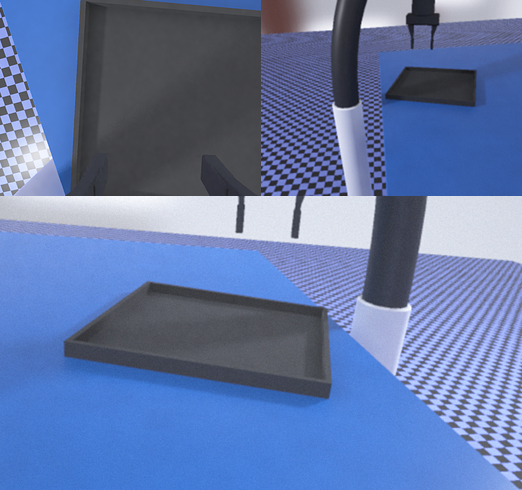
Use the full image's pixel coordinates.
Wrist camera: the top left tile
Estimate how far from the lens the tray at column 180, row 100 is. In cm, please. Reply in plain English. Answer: It's about 24.1cm away.
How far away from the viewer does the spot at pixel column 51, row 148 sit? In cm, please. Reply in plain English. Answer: Somewhere near 26.9cm.
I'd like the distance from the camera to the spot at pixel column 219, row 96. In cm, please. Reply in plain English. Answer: I'd say 23.6cm.
